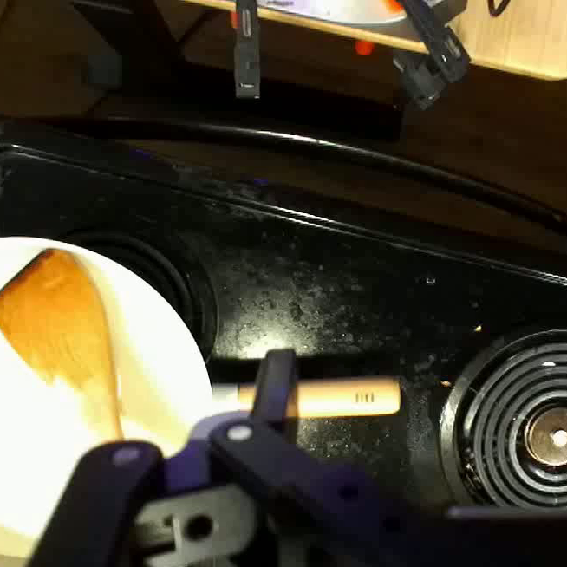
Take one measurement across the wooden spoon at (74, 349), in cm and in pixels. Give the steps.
Actual size ≈ 7.1 cm
Opposite edges: (41, 377), (106, 323)
Size in the image = √((106 - 41)² + (377 - 323)²) = 85 px
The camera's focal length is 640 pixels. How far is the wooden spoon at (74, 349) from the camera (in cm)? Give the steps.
Distance = focal length × actual size / size in the image = 640 × 7.1 / 85 = 53.5 cm
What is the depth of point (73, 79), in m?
1.442
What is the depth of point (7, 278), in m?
0.537
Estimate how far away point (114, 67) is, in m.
1.415
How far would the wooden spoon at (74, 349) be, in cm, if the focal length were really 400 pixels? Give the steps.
Distance = focal length × actual size / size in the image = 400 × 7.1 / 85 = 33.4 cm
